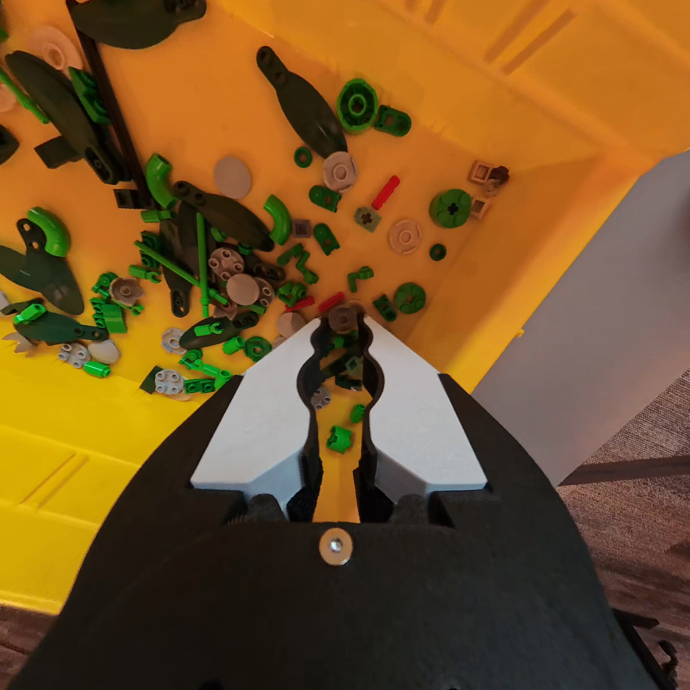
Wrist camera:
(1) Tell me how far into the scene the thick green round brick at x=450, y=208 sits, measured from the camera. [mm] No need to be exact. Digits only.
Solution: 129
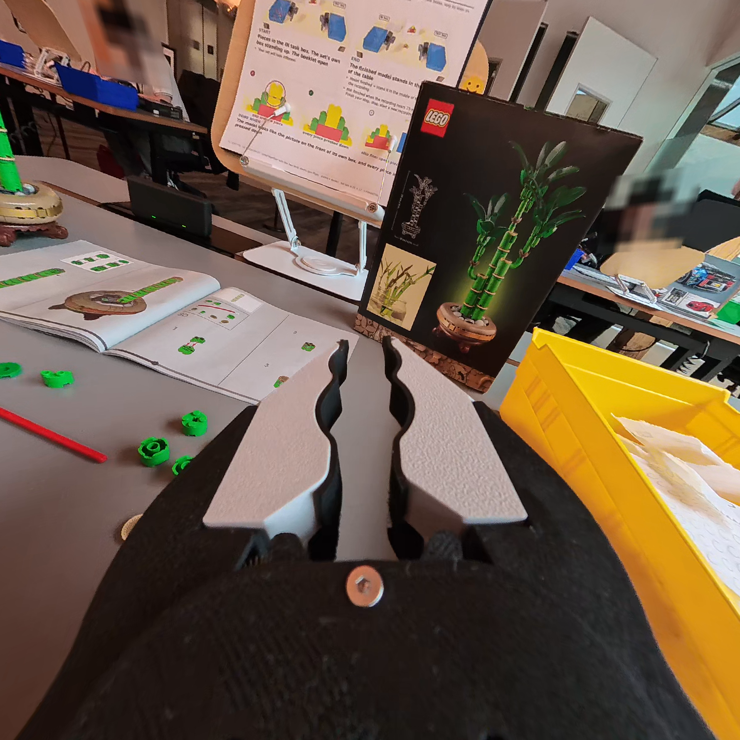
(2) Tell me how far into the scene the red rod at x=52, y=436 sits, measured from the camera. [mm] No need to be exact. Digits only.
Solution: 193
